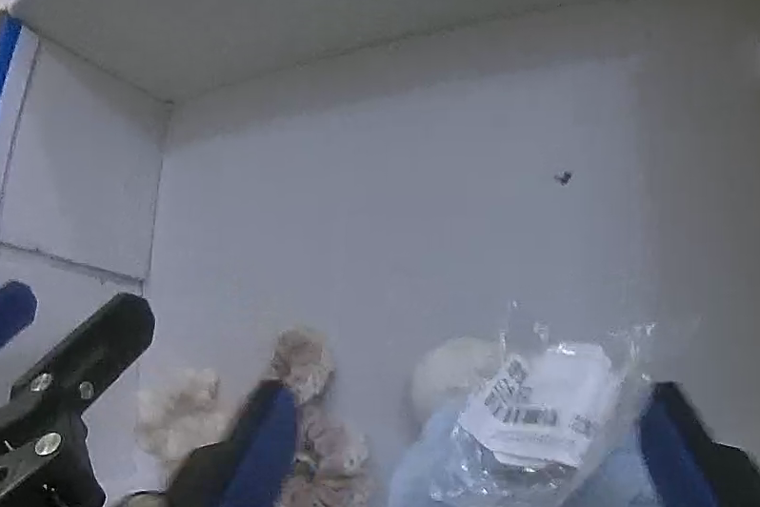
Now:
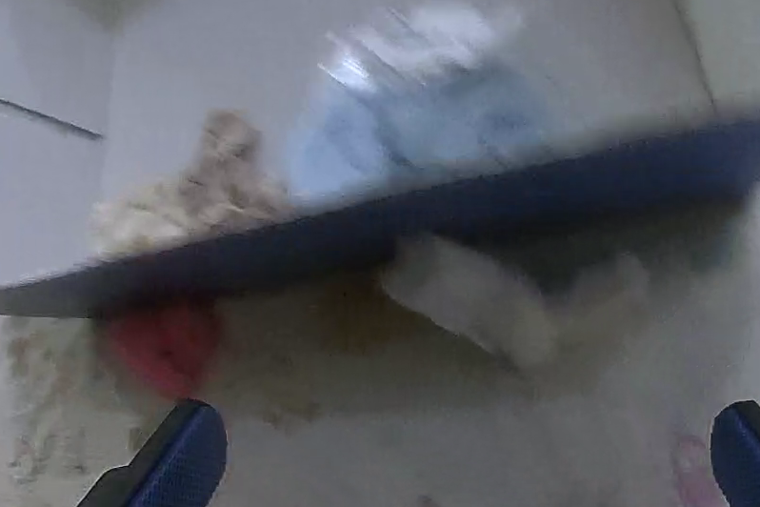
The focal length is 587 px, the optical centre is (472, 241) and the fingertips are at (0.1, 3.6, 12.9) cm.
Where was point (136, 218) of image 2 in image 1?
[185, 428]
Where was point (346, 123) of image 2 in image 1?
[457, 497]
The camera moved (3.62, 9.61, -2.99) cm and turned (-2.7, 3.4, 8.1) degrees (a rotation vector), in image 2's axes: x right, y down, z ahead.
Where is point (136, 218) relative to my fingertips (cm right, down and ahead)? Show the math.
Match in image 1: (185, 428)
Lens distortion: too large to triangulate
Depth ~ 24.5 cm
Right of the camera ~ -15.9 cm
Down from the camera ~ -1.1 cm
Offset = (right, down, depth) - fingertips = (-15.9, -1.1, 24.5) - (0.1, 3.6, 12.9) = (-16.0, -4.7, 11.6) cm
Between the fingers? no
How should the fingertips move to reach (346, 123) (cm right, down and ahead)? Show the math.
Match in image 1: (457, 497)
Lens distortion: noticeable, but triangulation still works here
Without the rotation = (457, 497) rotated by (2.7, -3.4, -8.1) degrees = (456, 467)
Disparity in y = 467 - 123 = 344 px
Pixels from centre = 467 - 241 = 226 px
Depth = (focal length * move down - pixels from centre * move ahead) / disparity = (587 * 9.61 - 226 * (-2.99)) / 344 = (5641.07 - (-675.74)) / 344 = 6316.81 / 344 = 18.4 cm
Right of the camera ~ -4.1 cm
Down from the camera ~ -3.8 cm
Offset = (right, down, depth) - fingertips = (-4.1, -3.8, 18.4) - (0.1, 3.6, 12.9) = (-4.2, -7.4, 5.5) cm
Between the fingers? no
